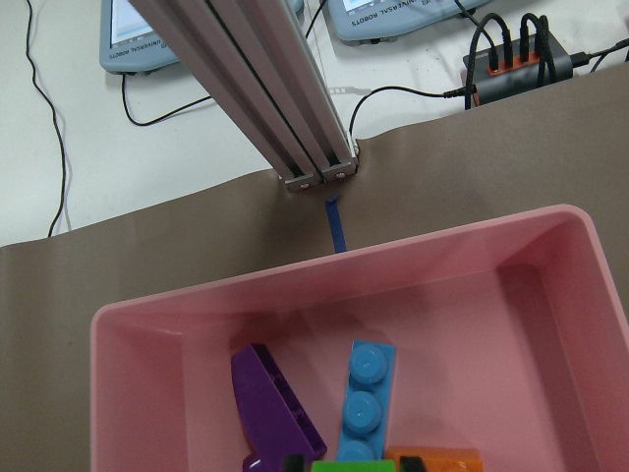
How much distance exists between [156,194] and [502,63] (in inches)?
17.13

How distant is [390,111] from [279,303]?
0.924 feet

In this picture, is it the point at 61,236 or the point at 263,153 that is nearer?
the point at 263,153

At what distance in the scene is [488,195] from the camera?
367 mm

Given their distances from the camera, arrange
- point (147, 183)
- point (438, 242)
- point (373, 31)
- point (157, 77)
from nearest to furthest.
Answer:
point (438, 242), point (373, 31), point (147, 183), point (157, 77)

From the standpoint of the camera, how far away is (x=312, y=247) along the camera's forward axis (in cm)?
39.6

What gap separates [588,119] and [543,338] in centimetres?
17.9

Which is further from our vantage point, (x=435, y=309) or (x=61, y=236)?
(x=61, y=236)

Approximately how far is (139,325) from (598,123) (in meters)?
0.393

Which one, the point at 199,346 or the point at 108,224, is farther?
the point at 108,224

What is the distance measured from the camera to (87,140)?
64.6 centimetres

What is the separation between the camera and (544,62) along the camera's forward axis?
16.33 inches

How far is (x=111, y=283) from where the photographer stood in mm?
442

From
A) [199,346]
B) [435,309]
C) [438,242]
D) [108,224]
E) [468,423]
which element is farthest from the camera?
[108,224]

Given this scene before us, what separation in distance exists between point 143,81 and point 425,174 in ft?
1.508

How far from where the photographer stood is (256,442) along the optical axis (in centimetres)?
32.9

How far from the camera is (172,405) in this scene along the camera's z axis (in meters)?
0.372

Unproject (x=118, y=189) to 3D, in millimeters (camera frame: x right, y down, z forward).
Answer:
(-263, -60, 606)

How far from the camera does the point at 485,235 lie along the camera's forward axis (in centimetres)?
27.5

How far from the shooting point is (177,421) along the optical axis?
37.2 centimetres

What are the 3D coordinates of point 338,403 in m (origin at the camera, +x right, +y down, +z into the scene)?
(0.018, 0.132, 0.353)

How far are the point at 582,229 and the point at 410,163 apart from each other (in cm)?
16.5

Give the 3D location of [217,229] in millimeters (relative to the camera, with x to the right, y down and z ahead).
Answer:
(-92, -5, 425)
